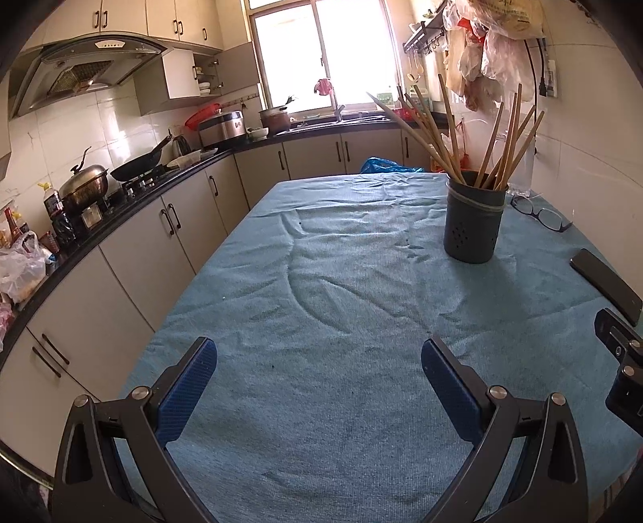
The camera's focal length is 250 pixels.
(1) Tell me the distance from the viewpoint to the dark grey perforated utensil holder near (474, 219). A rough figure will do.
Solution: 24 centimetres.
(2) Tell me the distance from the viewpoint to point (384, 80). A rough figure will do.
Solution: 151 centimetres.
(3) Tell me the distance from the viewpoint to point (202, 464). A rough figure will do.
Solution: 13 centimetres.
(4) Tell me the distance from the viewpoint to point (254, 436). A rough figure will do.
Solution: 15 centimetres.
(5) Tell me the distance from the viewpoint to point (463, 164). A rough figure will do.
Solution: 109 centimetres.
